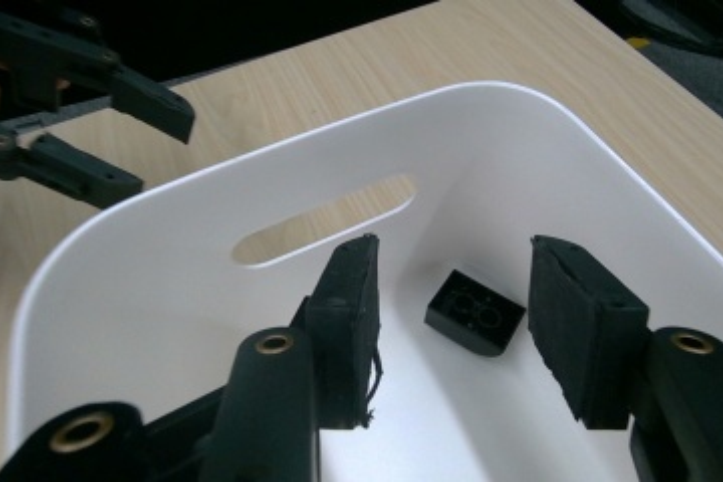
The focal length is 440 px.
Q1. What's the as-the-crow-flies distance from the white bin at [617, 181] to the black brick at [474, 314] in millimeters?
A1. 117 mm

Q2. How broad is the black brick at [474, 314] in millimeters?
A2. 46 mm

